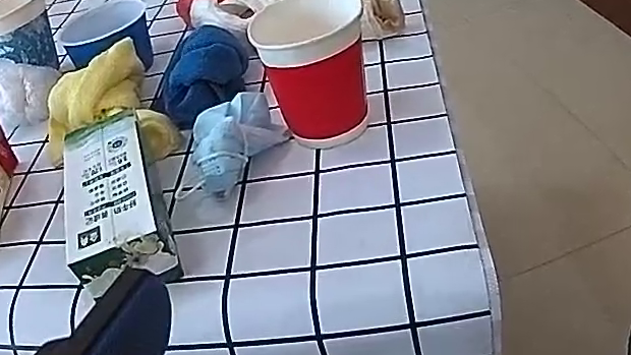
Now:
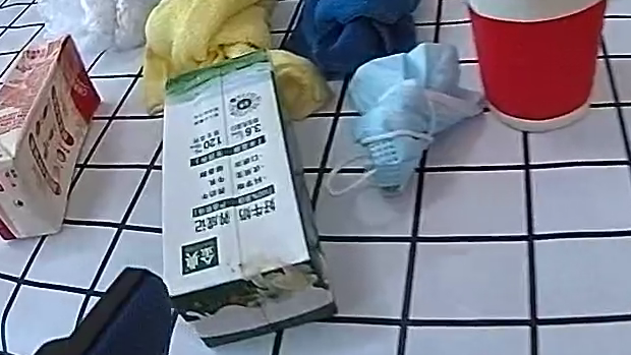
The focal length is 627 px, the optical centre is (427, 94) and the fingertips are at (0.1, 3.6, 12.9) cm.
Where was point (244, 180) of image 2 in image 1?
[117, 191]
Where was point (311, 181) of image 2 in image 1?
[168, 198]
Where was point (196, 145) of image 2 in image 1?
[85, 174]
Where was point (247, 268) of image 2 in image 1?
[118, 239]
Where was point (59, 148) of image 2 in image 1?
out of view
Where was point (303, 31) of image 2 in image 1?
[162, 96]
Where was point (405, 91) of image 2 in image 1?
[225, 125]
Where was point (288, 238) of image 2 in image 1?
[144, 222]
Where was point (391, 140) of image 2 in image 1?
[215, 159]
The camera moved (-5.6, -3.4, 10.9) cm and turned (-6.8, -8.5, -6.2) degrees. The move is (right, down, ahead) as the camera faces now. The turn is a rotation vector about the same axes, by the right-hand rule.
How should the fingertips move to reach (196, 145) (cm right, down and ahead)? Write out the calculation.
In image 1: (85, 174)
Lens distortion: significant, but it mostly cancels in the depth
Without the rotation = (85, 174) rotated by (6.8, 8.5, 6.2) degrees = (196, 67)
Disparity in y = 67 - 145 = -78 px
Pixels from centre = 67 - 94 = -27 px
Depth = (focal length * move down - pixels from centre * move ahead) / disparity = (627 * (-3.4) - (-27) * 10.9) / (-78) = (-2131.8 - (-294.3)) / (-78) = -1837.5 / (-78) = 23.6 cm
Right of the camera ≈ -9.1 cm
Down from the camera ≈ 2.0 cm
From the fingertips = (right, down, depth) - fingertips = (-9.1, 2.0, 23.6) - (0.1, 3.6, 12.9) = (-9.2, -1.6, 10.7) cm
Between the fingers? no
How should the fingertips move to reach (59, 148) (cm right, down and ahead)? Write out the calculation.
In image 1: out of view, so can't triangulate
Depth by eye ≈ 28.2 cm
Right of the camera ≈ -19.0 cm
Down from the camera ≈ 2.7 cm
From the fingertips = (right, down, depth) - fingertips = (-19.0, 2.7, 28.2) - (0.1, 3.6, 12.9) = (-19.1, -0.9, 15.3) cm
Between the fingers? no
